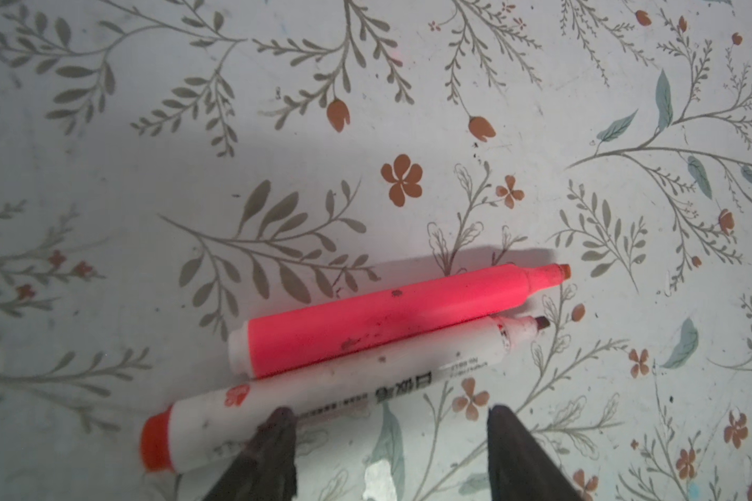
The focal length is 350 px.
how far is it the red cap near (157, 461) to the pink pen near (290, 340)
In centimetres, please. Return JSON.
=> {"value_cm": 4.2}
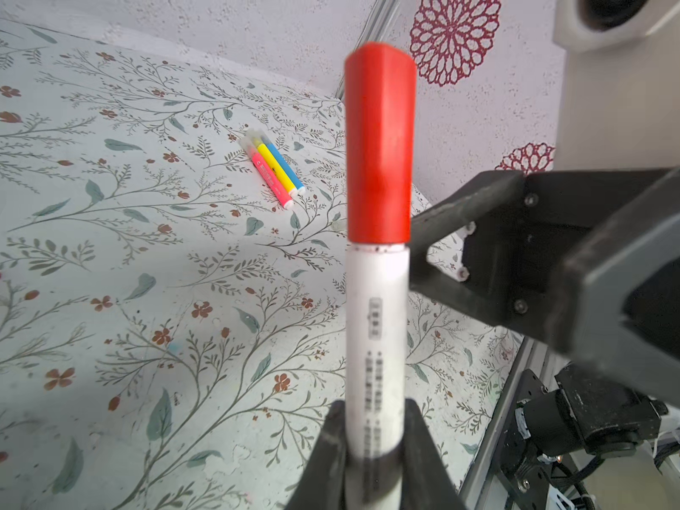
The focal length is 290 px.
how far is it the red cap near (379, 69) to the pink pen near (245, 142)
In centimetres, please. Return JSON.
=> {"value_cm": 43.6}
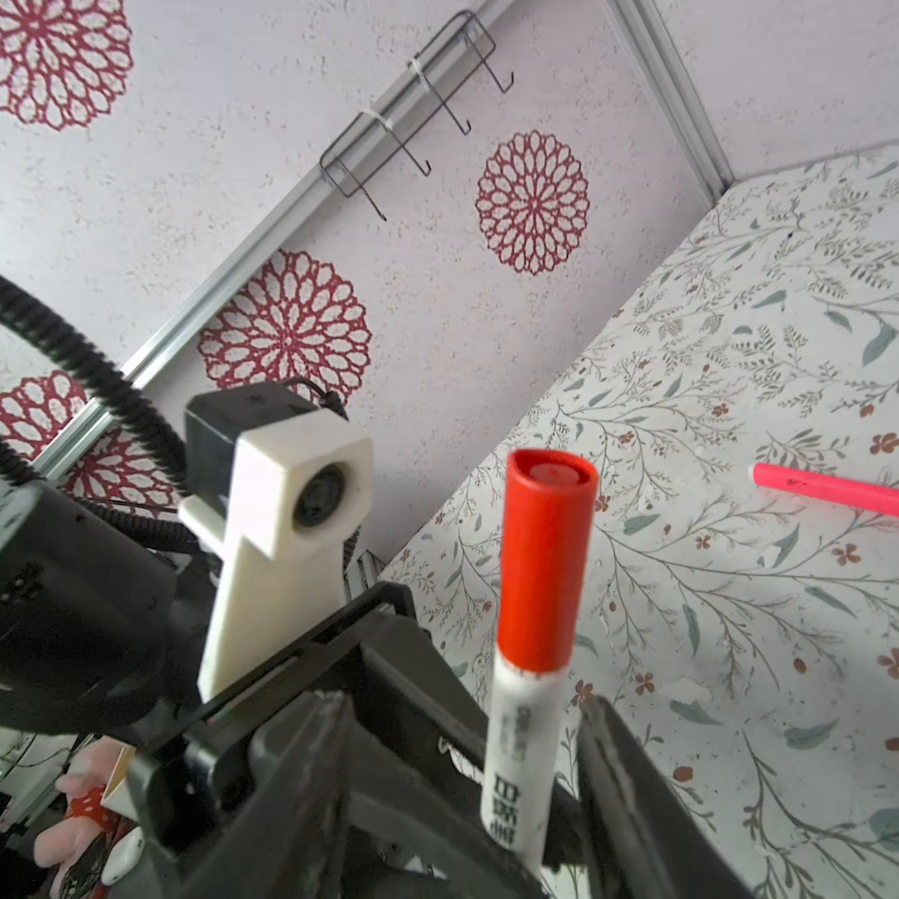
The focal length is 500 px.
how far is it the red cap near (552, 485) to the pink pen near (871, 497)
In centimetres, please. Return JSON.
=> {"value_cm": 30.5}
